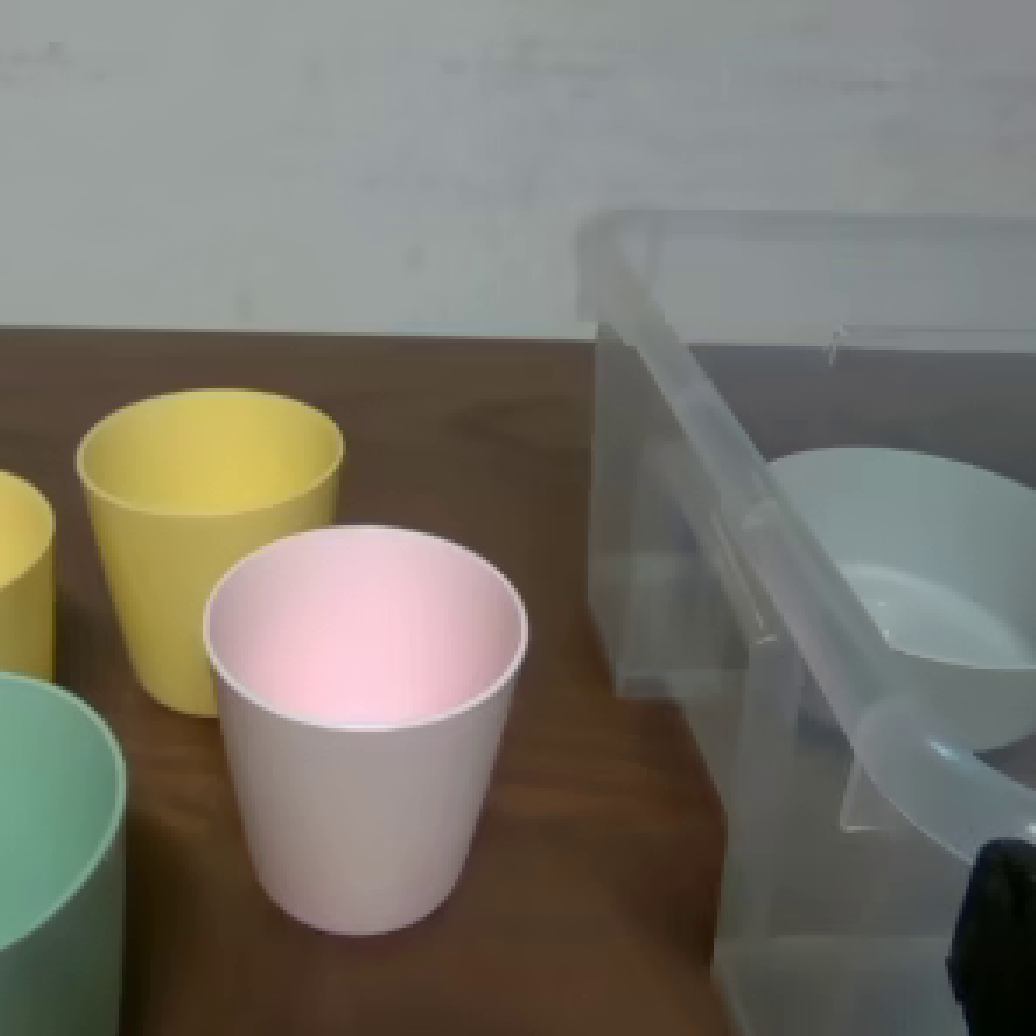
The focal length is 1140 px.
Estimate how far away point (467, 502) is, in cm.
46.9
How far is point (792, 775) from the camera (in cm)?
21.8
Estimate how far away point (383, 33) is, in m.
0.520
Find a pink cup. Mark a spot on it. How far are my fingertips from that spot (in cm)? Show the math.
Where the fingertips would meet: pixel (380, 909), depth ≈ 9.5 cm
Pink cup: pixel (365, 614), depth ≈ 30.4 cm
Forward = object depth − fingertip depth = 30.4 − 9.5 = 20.9 cm
Right of the fingertips ≈ -0.6 cm
Down from the fingertips ≈ -0.5 cm
Total distance = √(forward² + right² + down²) = √(20.9² + (-0.6)² + (-0.5)²) = 20.9 cm
